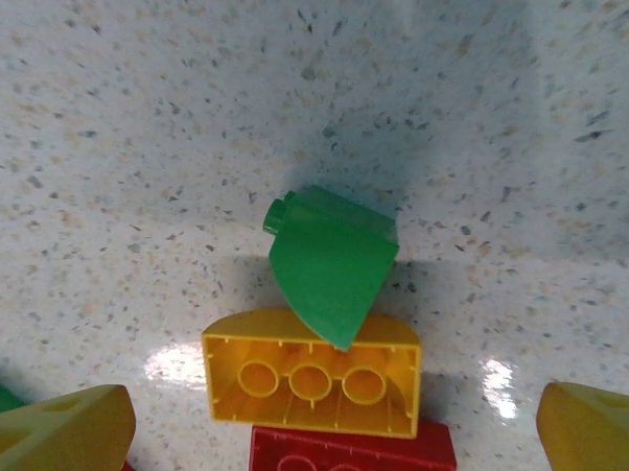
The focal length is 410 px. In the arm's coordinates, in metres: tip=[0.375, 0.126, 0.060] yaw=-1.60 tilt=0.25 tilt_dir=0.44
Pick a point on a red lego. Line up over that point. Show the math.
Red lego: at (351, 465)
Going straight down, the gripper lands at: (345, 346)
Gap right in the picture ≈ 0.002 m
Gap up in the picture ≈ -0.039 m
Picture right, in the arm's axes = (cos(yaw), sin(yaw)) = (cos(-1.60), sin(-1.60)) = (-0.029, -1.000)
Picture up, in the arm's axes = (-sin(yaw), cos(yaw)) = (1.000, -0.029)
Move = gap right · picture right + gap up · picture up = 0.002 · (-0.029, -1.000) + (-0.039) · (1.000, -0.029) = (-0.039, -0.001) m
Goal = tip + move = (0.375, 0.126) + (-0.039, -0.001) = (0.336, 0.125) m
Length of the move = √((-0.039)² + (-0.001)²) = 0.039 m
Lined up to begin with (within 0.02 m)? 0.039 ≥ 0.02, so no
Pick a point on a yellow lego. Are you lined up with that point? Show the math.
Yellow lego: at (310, 372)
Going straight down, the gripper lands at: (345, 346)
Gap right in the picture ≈ -0.011 m
Gap up in the picture ≈ -0.010 m
Picture right, in the arm's axes = (cos(yaw), sin(yaw)) = (cos(-1.60), sin(-1.60)) = (-0.029, -1.000)
Picture up, in the arm's axes = (-sin(yaw), cos(yaw)) = (1.000, -0.029)
Move = gap right · picture right + gap up · picture up = -0.011 · (-0.029, -1.000) + (-0.010) · (1.000, -0.029) = (-0.010, 0.011) m
Goal = tip + move = (0.375, 0.126) + (-0.010, 0.011) = (0.365, 0.137) m
Length of the move = √((-0.010)² + 0.011²) = 0.015 m
Lined up (within 0.02 m)? 0.015 < 0.02, so yes
